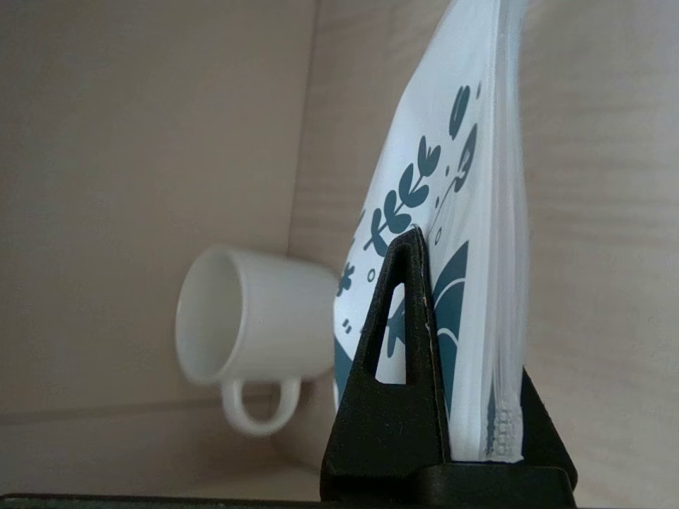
In camera coordinates, the spot at x=552, y=355 has a depth of 0.243 metres.
Between the spot at x=600, y=73 and the spot at x=136, y=276, the object deeper in the scene is the spot at x=136, y=276.
Behind the spot at x=166, y=359, at a greater camera distance, sits the spot at x=329, y=25, by 0.094 metres.
Along the camera's viewing axis, the spot at x=91, y=124 is 0.329 metres out.
